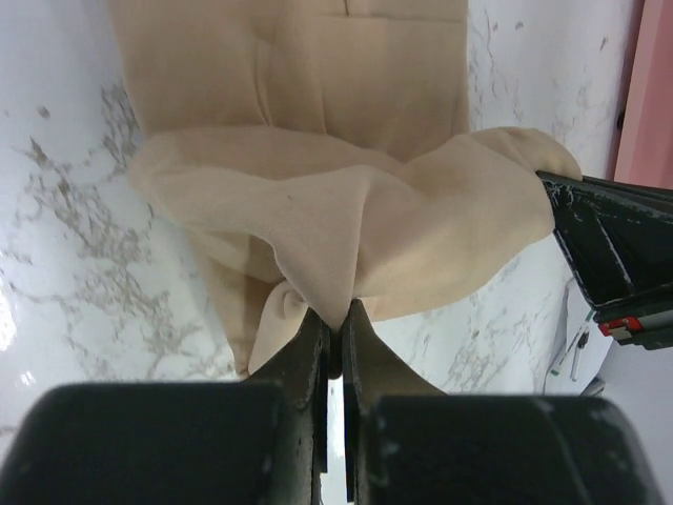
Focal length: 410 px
<question>What's the z-distance of the spot at pixel (x=444, y=82) from the camera?</question>
<answer>Around 30.0 cm.</answer>
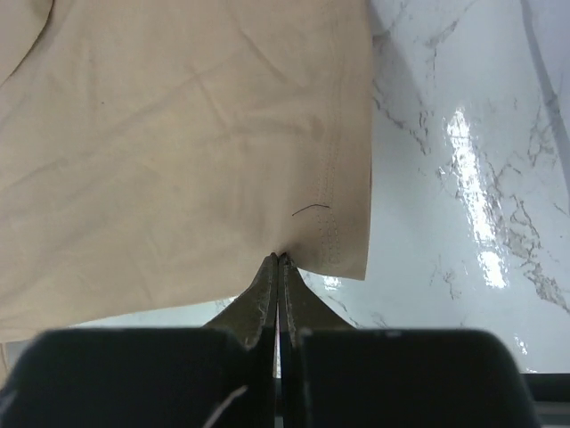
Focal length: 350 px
<question>What's the z-distance of the spot at pixel (x=419, y=100) from the camera?</question>
<answer>Around 18.3 cm.</answer>
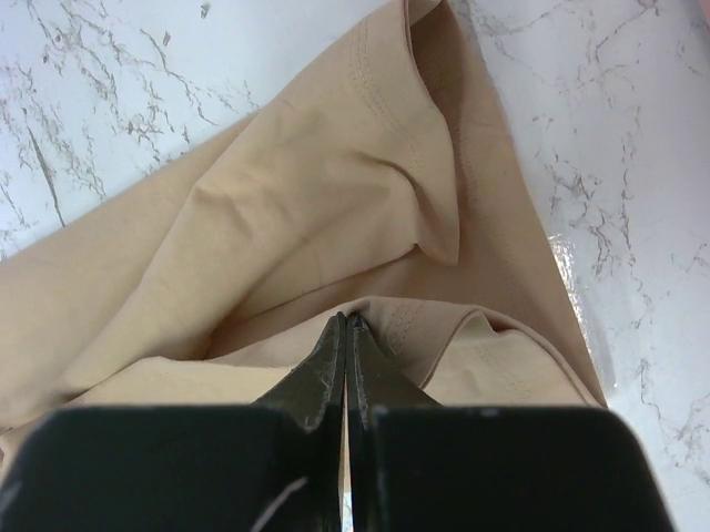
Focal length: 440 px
<question>What's the z-distance of the spot at pixel (x=701, y=207) from the camera?</question>
<answer>Around 17.4 cm.</answer>
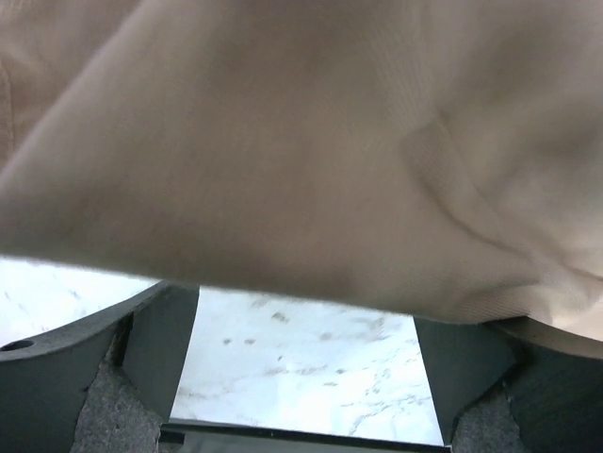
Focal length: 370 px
<question>What's the z-distance of the spot at pixel (x=555, y=387) from the camera?</question>
<answer>Around 6.2 cm.</answer>
